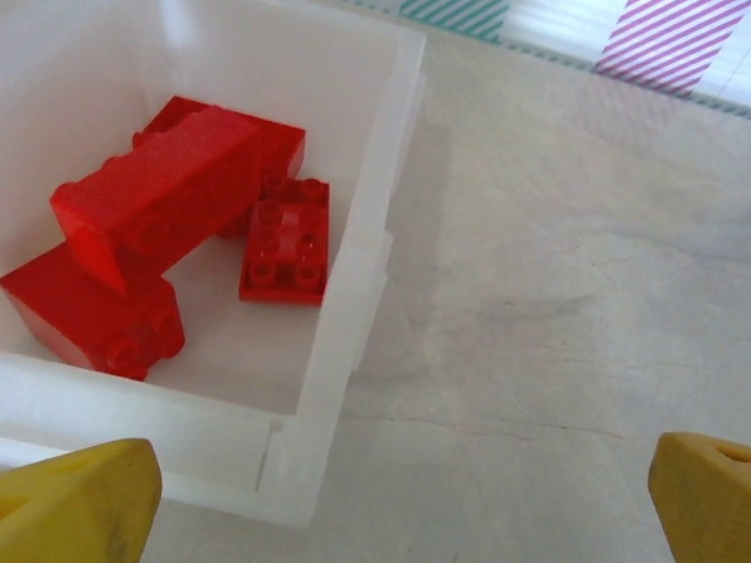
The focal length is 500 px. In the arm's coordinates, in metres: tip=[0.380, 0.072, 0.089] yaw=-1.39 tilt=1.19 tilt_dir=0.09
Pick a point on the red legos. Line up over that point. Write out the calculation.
Red legos: at (177, 213)
Where the gripper would land: (353, 556)
Gap right in the image: about -0.065 m
Gap up in the image: about 0.078 m
Image right, in the arm's axes = (cos(yaw), sin(yaw)) = (cos(-1.39), sin(-1.39)) = (0.180, -0.984)
Image up, in the arm's axes = (-sin(yaw), cos(yaw)) = (0.984, 0.180)
Move = gap right * image right + gap up * image up = -0.065 * (0.180, -0.984) + 0.078 * (0.984, 0.180) = (0.065, 0.078) m
New position = tip + move = (0.380, 0.072) + (0.065, 0.078) = (0.445, 0.150) m
Length of the move = sqrt(0.065^2 + 0.078^2) = 0.102 m
Lined up to begin with (within 0.02 m)? 0.102 >= 0.02, so no
